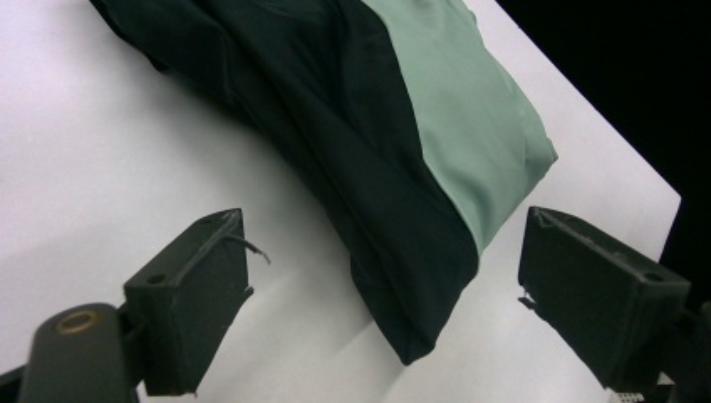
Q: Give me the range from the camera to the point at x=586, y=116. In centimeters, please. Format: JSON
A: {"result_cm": 38.9}
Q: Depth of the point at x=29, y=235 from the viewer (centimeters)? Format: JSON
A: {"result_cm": 13.3}
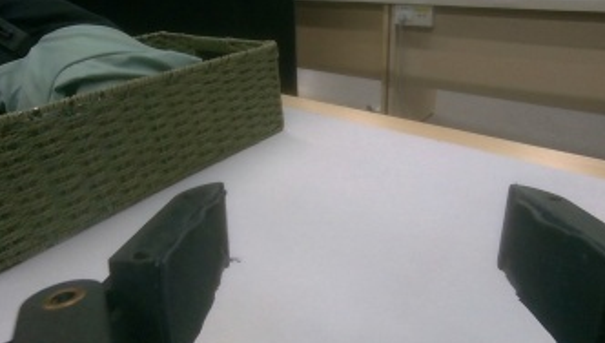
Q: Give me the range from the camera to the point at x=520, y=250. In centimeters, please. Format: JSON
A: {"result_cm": 8.9}
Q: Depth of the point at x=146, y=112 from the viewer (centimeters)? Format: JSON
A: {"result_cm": 40.9}
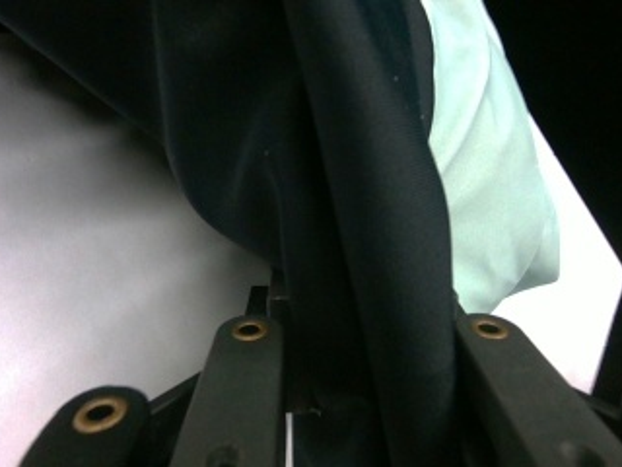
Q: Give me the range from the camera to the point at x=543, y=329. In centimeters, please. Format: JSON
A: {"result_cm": 27.8}
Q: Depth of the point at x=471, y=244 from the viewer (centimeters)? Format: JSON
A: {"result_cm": 11.4}
